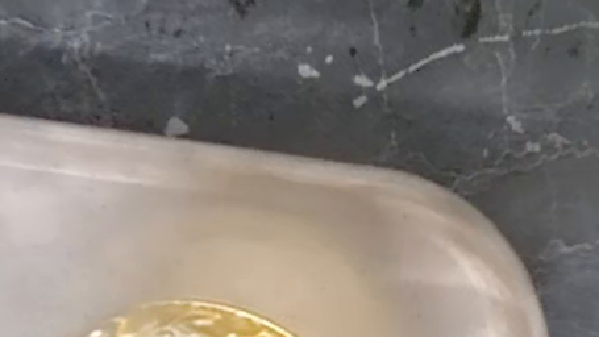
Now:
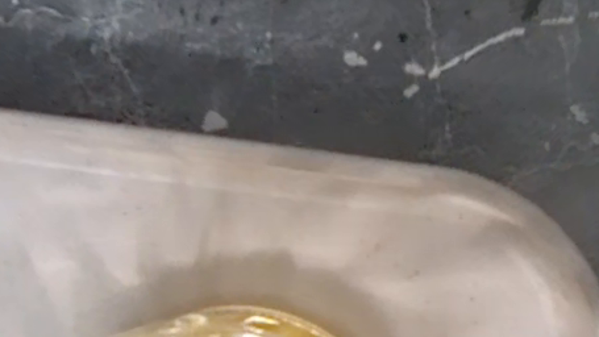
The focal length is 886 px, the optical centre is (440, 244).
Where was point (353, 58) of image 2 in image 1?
[306, 70]
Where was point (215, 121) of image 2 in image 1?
[177, 126]
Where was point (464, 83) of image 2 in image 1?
[408, 94]
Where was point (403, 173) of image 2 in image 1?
[351, 175]
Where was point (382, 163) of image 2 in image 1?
[331, 167]
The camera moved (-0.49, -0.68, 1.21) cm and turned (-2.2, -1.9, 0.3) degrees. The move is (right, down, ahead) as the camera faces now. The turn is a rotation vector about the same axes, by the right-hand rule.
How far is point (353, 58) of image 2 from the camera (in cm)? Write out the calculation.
In image 1: (306, 70)
Lens distortion: small, but non-square pixels can throw off triangulation
Depth ~ 15.3 cm
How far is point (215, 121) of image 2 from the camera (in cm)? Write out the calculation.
In image 1: (177, 126)
Lens distortion: small, but non-square pixels can throw off triangulation
Depth ~ 15.5 cm
